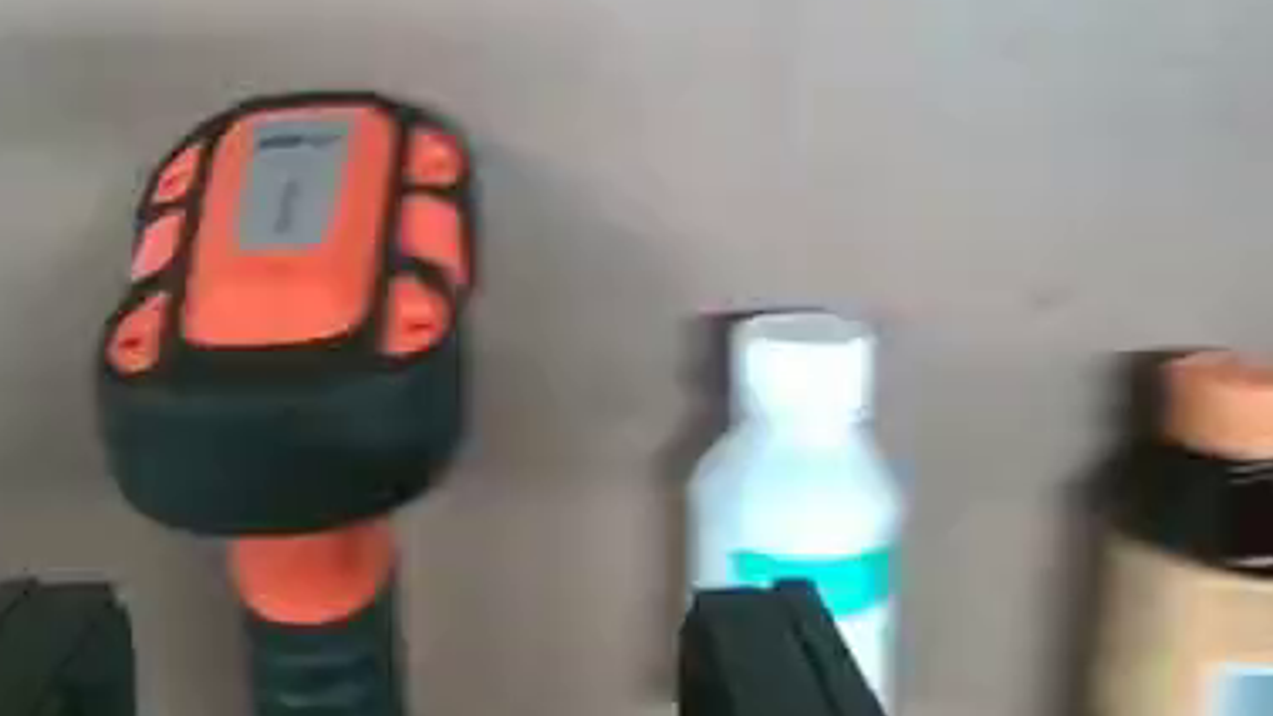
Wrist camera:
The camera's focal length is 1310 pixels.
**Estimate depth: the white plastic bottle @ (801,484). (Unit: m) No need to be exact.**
0.27 m

